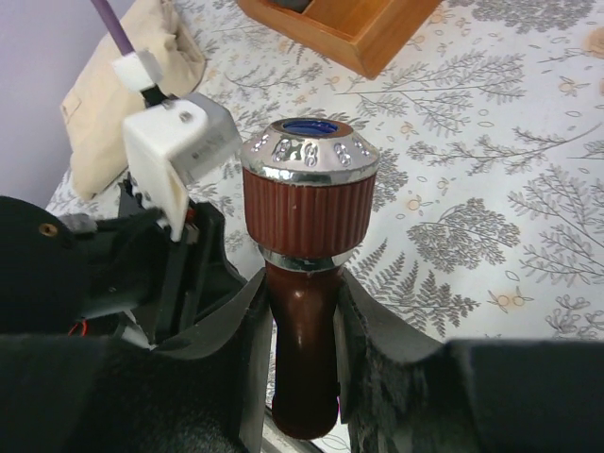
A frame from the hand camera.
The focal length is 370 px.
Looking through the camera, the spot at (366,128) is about 0.340 m away.
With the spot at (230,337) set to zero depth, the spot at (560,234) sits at 0.157 m.
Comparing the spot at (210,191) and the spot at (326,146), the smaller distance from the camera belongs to the spot at (326,146).
